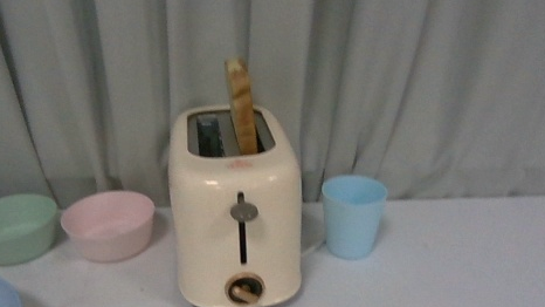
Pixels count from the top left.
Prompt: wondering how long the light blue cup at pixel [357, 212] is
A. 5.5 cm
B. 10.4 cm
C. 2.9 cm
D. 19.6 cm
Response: B

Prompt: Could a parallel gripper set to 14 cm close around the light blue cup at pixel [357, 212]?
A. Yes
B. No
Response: A

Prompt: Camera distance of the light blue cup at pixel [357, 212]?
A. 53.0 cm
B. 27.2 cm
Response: A

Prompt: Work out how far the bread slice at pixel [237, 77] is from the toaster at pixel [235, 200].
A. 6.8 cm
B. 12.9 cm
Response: B

